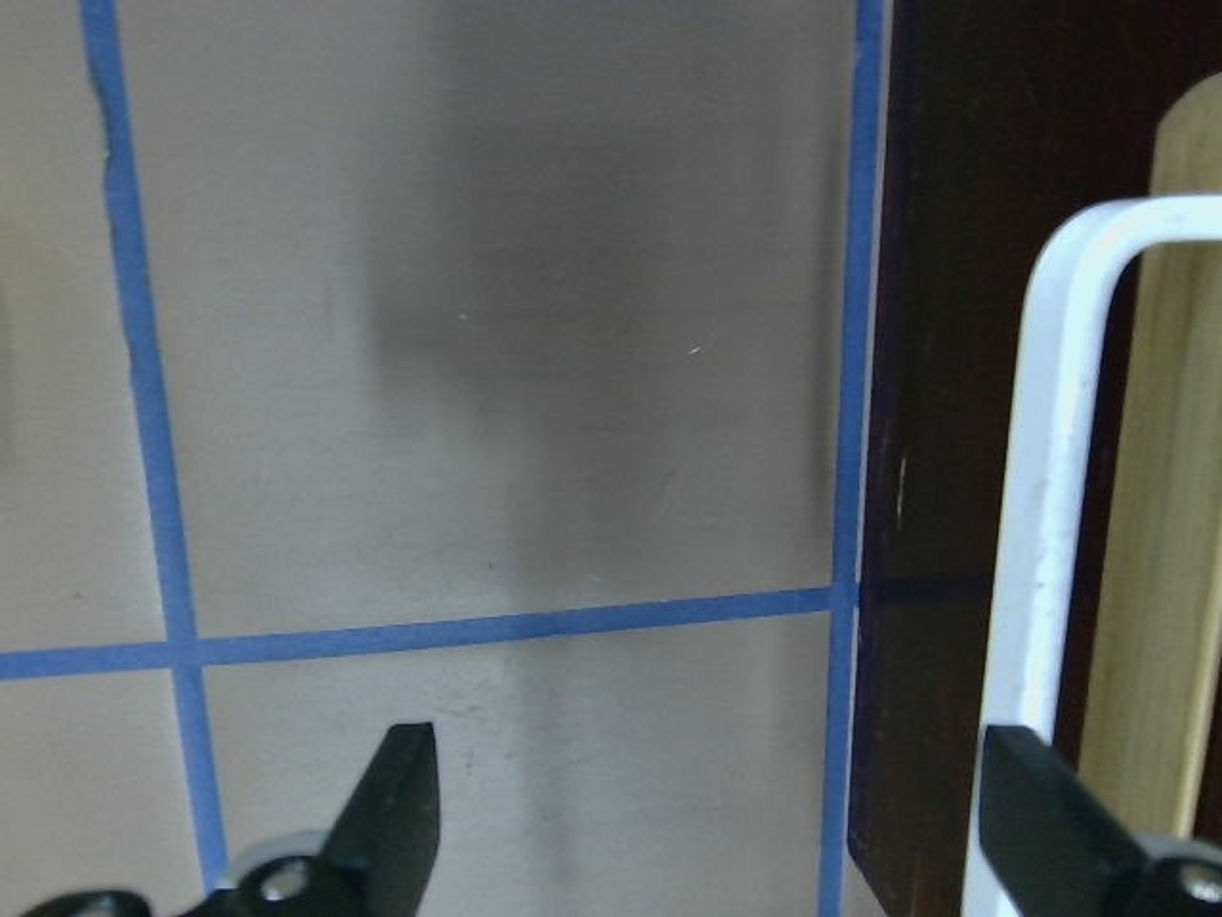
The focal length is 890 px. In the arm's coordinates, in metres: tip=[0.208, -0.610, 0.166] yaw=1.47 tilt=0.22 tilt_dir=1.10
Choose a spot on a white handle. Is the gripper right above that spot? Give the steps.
White handle: at (1079, 266)
Where the gripper would land: (576, 438)
Gap right in the image ≈ 0.070 m
Gap up in the image ≈ 0.068 m
Image right, in the arm's axes = (cos(yaw), sin(yaw)) = (cos(1.47), sin(1.47)) = (0.101, 0.995)
Image up, in the arm's axes = (-sin(yaw), cos(yaw)) = (-0.995, 0.101)
Move = gap right × image right + gap up × image up = 0.070 × (0.101, 0.995) + 0.068 × (-0.995, 0.101) = (-0.061, 0.077) m
New position = tip + move = (0.208, -0.610) + (-0.061, 0.077) = (0.147, -0.533) m
Length of the move = √((-0.061)² + 0.077²) = 0.098 m
Lined up (within 0.02 m)? 0.098 ≥ 0.02, so no
